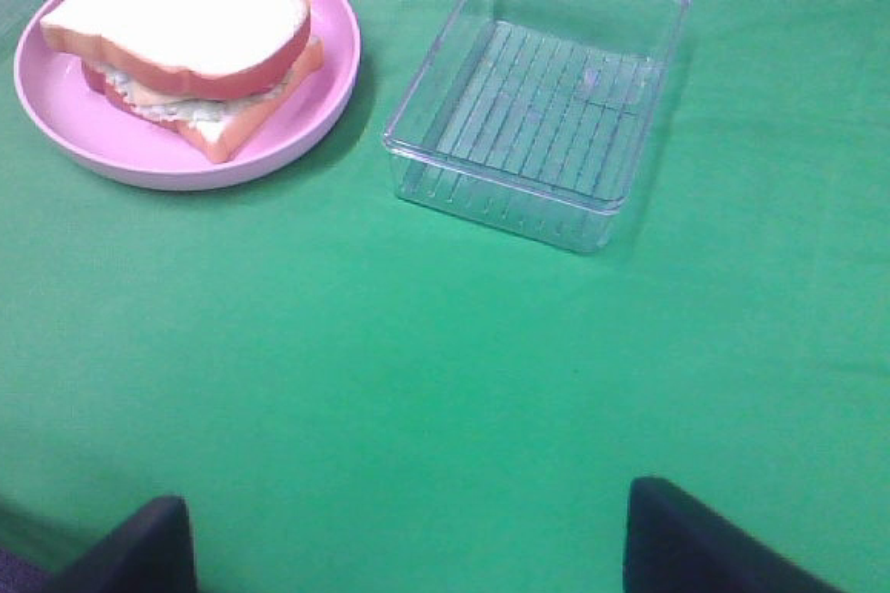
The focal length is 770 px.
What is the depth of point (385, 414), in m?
0.376
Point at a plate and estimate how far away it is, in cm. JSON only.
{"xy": [123, 146], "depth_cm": 45.3}
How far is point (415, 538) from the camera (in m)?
0.345
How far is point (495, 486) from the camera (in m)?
0.357
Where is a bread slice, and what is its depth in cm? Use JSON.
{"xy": [208, 49], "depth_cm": 42.9}
